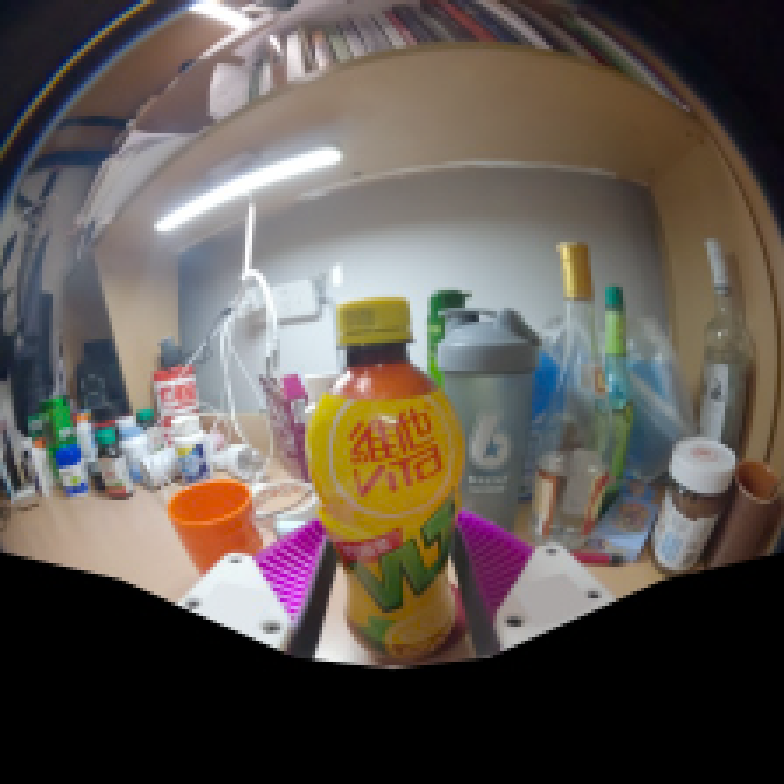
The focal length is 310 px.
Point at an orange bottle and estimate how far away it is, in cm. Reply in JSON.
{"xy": [386, 446], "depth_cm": 9.0}
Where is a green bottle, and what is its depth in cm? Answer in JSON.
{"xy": [442, 299], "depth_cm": 32.9}
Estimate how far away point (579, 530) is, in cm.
21.1
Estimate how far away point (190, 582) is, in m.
0.195
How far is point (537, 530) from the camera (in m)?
0.238
